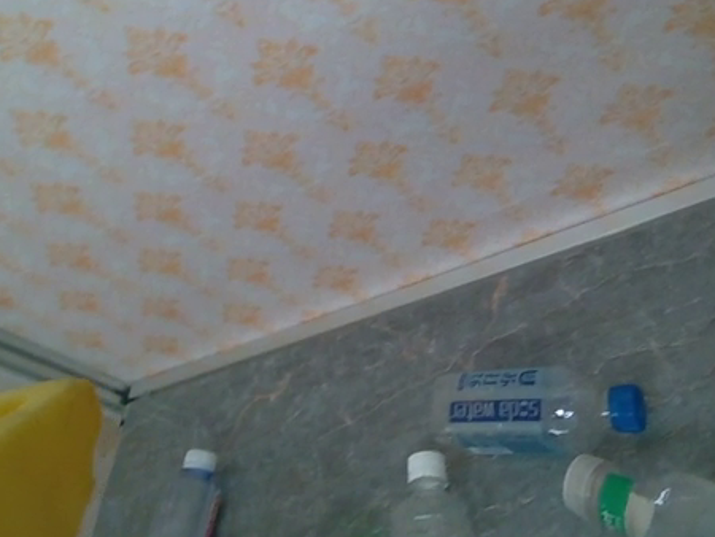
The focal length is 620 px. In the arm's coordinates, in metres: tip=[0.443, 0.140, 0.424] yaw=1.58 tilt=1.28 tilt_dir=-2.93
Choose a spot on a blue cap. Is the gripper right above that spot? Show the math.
Blue cap: at (626, 404)
Going straight down, the gripper lands: below the picture
Offset right in the picture ≈ -0.060 m
Offset up in the picture ≈ 0.145 m
Picture right, in the arm's axes = (cos(yaw), sin(yaw)) = (cos(1.58), sin(1.58)) = (-0.009, 1.000)
Picture up, in the arm's axes = (-sin(yaw), cos(yaw)) = (-1.000, -0.009)
Move = offset right × picture right + offset up × picture up = -0.060 × (-0.009, 1.000) + 0.145 × (-1.000, -0.009) = (-0.144, -0.061) m
New position = tip + move = (0.443, 0.140) + (-0.144, -0.061) = (0.299, 0.079) m
Distance to move = √((-0.144)² + (-0.061)²) = 0.156 m
Lined up (within 0.02 m)? 0.156 ≥ 0.02, so no
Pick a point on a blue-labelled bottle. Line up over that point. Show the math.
Blue-labelled bottle: at (504, 412)
Going straight down, the gripper lands: below the picture
Offset right in the picture ≈ -0.146 m
Offset up in the picture ≈ 0.153 m
Picture right, in the arm's axes = (cos(yaw), sin(yaw)) = (cos(1.58), sin(1.58)) = (-0.009, 1.000)
Picture up, in the arm's axes = (-sin(yaw), cos(yaw)) = (-1.000, -0.009)
Move = offset right × picture right + offset up × picture up = -0.146 × (-0.009, 1.000) + 0.153 × (-1.000, -0.009) = (-0.152, -0.147) m
New position = tip + move = (0.443, 0.140) + (-0.152, -0.147) = (0.291, -0.007) m
Distance to move = √((-0.152)² + (-0.147)²) = 0.211 m
Lined up before moving (within 0.02 m)? 0.211 ≥ 0.02, so no
